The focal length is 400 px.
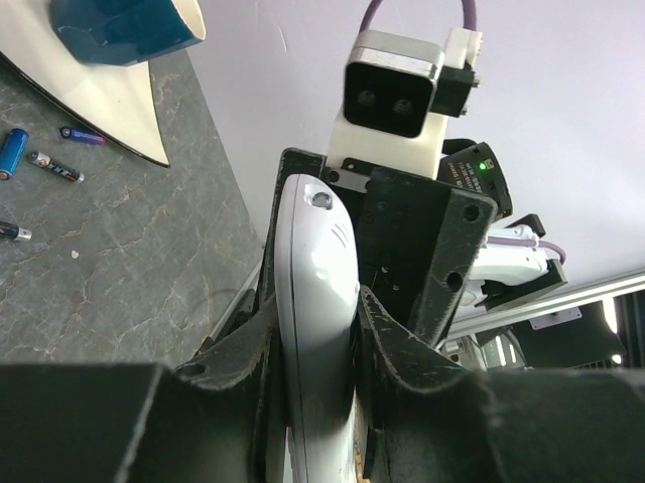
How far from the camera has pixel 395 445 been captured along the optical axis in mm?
60

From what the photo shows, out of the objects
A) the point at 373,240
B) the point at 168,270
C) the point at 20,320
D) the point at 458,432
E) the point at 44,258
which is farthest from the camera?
the point at 168,270

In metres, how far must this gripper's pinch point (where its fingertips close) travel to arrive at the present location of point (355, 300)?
0.048

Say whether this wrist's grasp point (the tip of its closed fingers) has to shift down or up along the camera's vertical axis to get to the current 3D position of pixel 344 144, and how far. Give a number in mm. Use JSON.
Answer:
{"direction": "up", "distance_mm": 72}

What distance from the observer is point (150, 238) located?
16.05 inches

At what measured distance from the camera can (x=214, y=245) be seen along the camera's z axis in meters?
0.565

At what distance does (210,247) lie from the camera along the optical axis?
548mm

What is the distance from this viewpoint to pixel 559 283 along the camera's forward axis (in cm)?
45.3

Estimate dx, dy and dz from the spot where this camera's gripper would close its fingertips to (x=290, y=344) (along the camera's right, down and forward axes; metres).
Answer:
(-0.007, 0.006, -0.053)

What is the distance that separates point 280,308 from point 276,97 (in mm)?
708

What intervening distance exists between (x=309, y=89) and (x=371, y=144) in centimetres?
57.6

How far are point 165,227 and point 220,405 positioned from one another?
0.432 meters

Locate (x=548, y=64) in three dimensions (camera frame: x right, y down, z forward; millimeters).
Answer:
(395, -319, 702)

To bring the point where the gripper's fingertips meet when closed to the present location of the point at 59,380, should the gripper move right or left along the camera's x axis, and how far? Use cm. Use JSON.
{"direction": "left", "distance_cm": 2.1}

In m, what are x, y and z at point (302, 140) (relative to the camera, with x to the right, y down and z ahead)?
(-0.050, -0.196, 0.757)

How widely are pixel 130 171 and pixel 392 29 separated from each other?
1.739 feet

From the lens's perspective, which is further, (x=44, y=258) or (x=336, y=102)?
(x=336, y=102)

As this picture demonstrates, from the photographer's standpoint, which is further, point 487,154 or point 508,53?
point 508,53

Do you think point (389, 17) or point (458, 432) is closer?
point (458, 432)

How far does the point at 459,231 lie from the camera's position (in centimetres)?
18.0

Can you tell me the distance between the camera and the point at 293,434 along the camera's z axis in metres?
0.107

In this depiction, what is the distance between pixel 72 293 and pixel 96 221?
0.074 metres

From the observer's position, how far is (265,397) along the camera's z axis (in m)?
0.081

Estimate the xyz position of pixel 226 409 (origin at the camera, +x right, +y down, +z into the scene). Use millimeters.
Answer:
(-14, 22, 52)

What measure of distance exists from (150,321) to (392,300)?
264mm

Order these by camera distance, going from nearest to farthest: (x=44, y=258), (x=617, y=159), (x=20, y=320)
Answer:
(x=20, y=320)
(x=44, y=258)
(x=617, y=159)

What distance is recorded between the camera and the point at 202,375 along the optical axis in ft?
0.230
